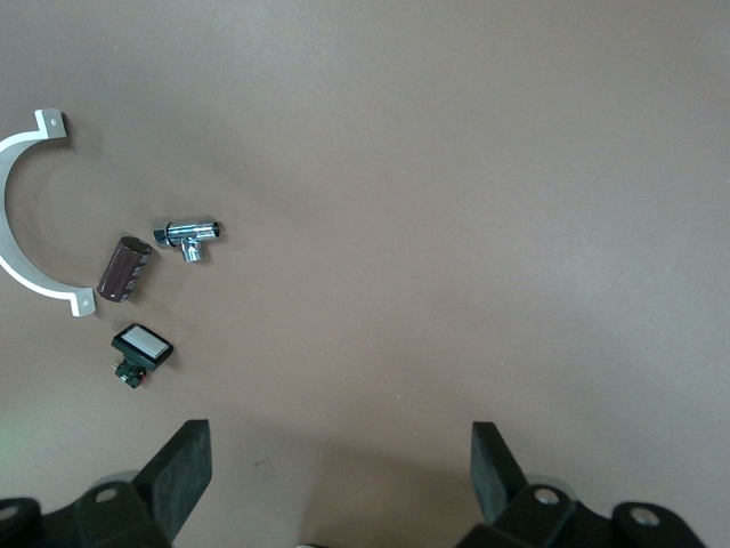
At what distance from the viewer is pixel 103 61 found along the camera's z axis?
1.326 ft

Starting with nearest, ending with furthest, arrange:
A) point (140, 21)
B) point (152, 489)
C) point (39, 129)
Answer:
point (152, 489)
point (140, 21)
point (39, 129)

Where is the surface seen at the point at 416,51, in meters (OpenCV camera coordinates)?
(0.042, -0.196, 0.380)

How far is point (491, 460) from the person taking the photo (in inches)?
4.96

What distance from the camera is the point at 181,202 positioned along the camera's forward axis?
42.9 cm

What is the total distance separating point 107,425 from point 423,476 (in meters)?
0.360

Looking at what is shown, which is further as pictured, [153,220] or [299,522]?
[299,522]

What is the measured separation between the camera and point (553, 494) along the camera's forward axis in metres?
0.103

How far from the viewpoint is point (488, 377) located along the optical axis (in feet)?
1.463

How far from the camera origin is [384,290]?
0.433 metres

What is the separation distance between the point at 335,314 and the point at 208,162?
7.49 inches

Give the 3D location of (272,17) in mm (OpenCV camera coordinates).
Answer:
(-84, -228, 383)

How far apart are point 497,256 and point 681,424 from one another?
0.257 m

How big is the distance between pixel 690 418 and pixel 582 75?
1.144ft

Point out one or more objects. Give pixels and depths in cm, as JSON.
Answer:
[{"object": "small black switch", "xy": [140, 349], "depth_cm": 44.0}, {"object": "chrome fitting", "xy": [192, 236], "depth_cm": 41.8}, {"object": "brown cylinder", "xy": [123, 267], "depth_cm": 42.7}]

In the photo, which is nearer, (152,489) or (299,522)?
(152,489)

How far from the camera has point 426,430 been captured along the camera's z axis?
46.6 centimetres

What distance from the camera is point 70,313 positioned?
469mm
